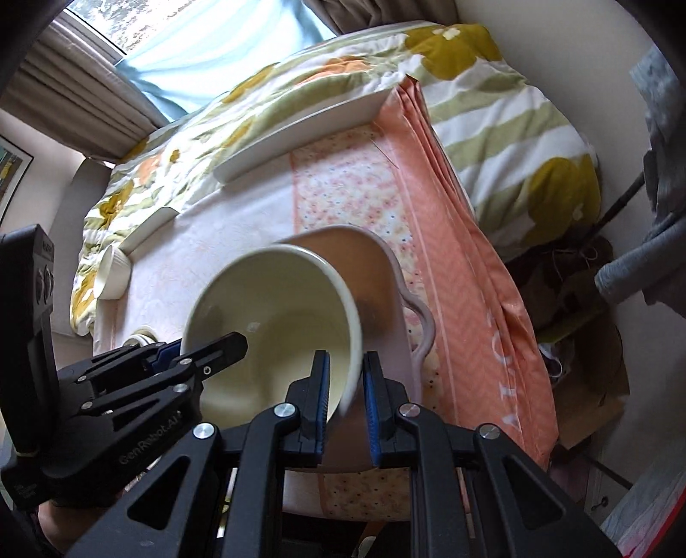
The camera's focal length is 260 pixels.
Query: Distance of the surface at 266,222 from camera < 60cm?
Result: yes
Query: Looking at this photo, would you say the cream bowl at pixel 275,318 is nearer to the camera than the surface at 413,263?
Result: yes
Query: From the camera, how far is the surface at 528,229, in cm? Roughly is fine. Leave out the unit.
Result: 40
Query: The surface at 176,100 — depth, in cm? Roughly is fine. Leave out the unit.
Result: 98
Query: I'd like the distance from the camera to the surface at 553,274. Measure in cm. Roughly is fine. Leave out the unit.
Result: 48
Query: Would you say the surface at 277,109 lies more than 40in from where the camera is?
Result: no
